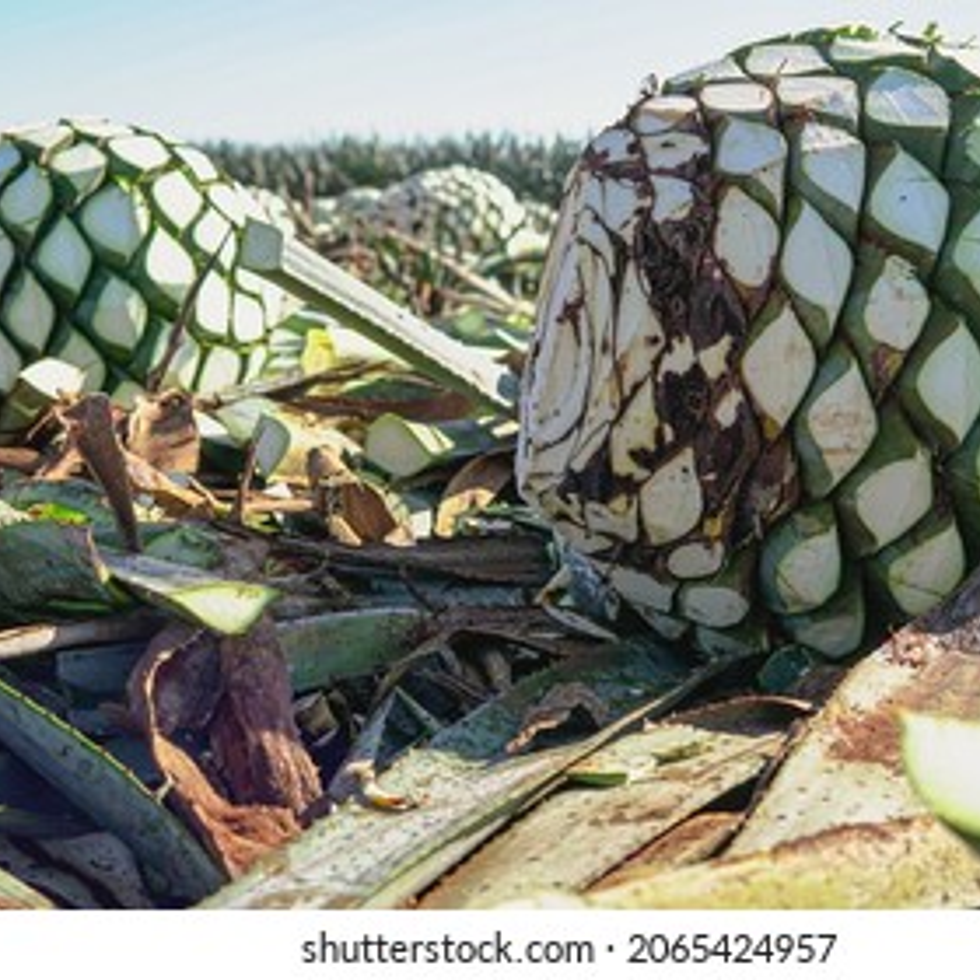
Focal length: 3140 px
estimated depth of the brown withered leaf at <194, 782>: 2174 millimetres
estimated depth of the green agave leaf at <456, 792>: 2143 millimetres
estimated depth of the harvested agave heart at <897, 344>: 2301 millimetres
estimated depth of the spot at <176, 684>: 2290 millimetres
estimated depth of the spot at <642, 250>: 2346 millimetres
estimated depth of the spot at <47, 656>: 2384 millimetres
